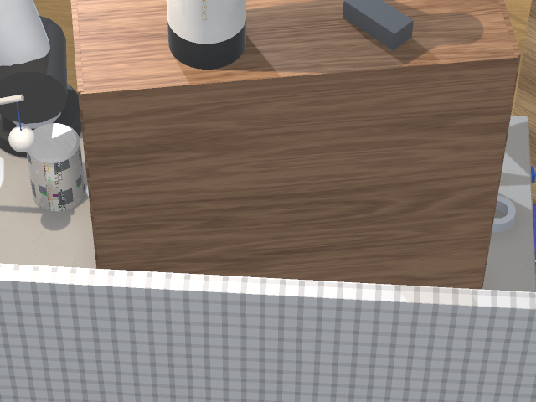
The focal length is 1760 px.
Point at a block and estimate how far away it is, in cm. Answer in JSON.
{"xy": [379, 21], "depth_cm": 197.7}
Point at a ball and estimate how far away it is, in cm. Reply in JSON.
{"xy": [22, 139], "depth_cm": 227.1}
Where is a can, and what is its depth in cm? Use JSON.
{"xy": [56, 167], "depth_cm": 239.1}
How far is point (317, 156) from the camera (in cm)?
206.4
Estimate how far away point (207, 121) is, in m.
2.00
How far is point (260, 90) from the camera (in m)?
1.97
